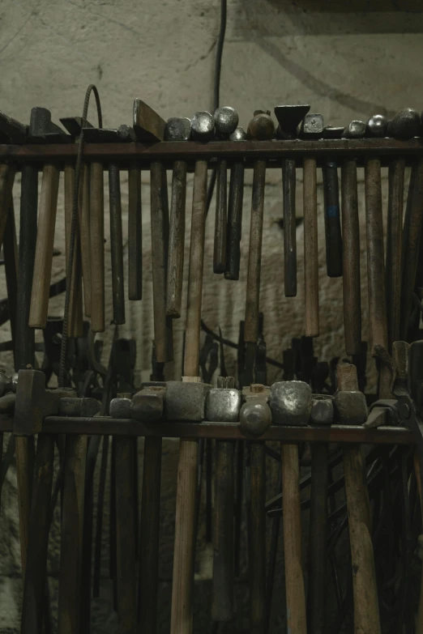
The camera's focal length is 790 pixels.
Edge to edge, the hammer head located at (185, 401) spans 0.07m.
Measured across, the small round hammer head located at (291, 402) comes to 0.07m.
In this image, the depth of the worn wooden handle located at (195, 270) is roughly 1.63m.
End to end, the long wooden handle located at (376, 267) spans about 0.49m.
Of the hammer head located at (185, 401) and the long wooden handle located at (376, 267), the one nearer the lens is the hammer head.
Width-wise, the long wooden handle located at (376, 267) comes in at 0.03m.
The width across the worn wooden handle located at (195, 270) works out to 0.03m.
